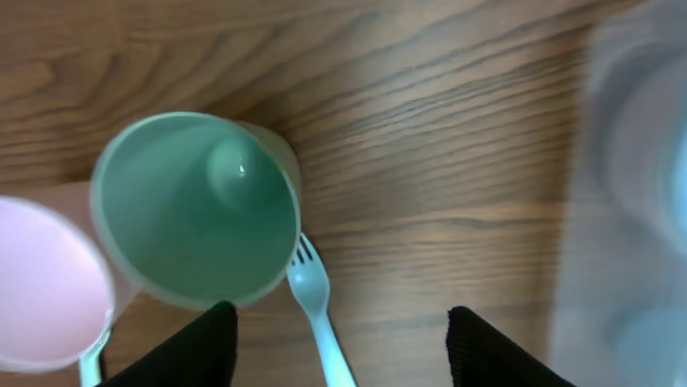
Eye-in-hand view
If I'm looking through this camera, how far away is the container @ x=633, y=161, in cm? 20.6cm
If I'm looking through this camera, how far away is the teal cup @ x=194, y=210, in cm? 18.1cm
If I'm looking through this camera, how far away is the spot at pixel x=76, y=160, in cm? 20.8cm
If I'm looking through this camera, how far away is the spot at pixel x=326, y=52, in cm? 19.2cm
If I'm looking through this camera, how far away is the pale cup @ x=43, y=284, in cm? 14.0cm
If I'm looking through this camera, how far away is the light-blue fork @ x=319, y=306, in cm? 22.5cm
